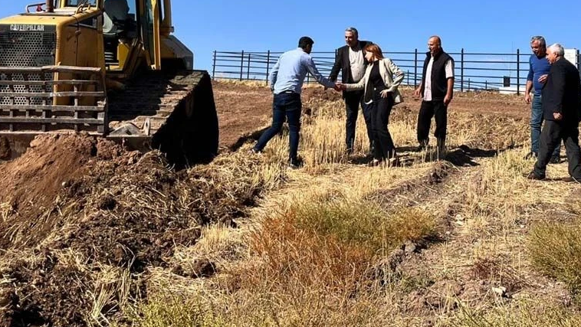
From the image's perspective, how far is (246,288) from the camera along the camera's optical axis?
11.8 ft

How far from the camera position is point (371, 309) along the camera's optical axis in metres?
3.05

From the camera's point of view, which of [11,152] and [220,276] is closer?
[220,276]

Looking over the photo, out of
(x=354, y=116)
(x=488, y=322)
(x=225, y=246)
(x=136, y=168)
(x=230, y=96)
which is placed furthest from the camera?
(x=230, y=96)

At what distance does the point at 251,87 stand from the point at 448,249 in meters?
20.6

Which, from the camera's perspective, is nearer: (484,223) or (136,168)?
(484,223)

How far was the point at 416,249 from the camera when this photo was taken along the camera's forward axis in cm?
449

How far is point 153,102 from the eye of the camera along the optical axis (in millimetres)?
8200

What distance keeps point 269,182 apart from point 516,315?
13.8 ft

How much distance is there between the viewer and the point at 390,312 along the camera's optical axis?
320cm

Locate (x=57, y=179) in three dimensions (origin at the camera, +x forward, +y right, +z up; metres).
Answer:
(6.03, -2.27, -0.15)

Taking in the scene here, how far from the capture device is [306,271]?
374cm

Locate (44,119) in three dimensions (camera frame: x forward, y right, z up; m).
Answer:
(7.04, -2.82, 0.51)

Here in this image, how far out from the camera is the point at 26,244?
15.8 feet

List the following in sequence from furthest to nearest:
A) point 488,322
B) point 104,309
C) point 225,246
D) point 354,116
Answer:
point 354,116 → point 225,246 → point 104,309 → point 488,322

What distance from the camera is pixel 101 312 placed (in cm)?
367

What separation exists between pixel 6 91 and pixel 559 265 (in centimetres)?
638

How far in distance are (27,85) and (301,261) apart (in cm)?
477

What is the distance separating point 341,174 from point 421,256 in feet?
11.4

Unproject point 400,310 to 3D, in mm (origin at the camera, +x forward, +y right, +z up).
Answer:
(3433, 634, -840)

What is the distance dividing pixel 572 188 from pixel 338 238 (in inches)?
145

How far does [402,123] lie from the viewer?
43.4 ft
